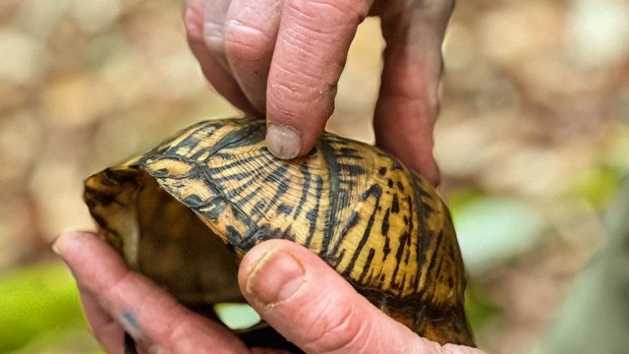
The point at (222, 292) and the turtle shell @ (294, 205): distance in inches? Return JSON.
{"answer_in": 3.7}
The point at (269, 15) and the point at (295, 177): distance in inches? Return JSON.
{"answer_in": 2.1}
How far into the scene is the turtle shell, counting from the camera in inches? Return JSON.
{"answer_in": 14.4}
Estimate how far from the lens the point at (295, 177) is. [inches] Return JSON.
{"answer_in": 14.7}
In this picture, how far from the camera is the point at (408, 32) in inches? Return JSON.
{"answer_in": 17.9}
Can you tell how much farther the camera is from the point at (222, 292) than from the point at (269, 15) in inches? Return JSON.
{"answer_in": 2.5}
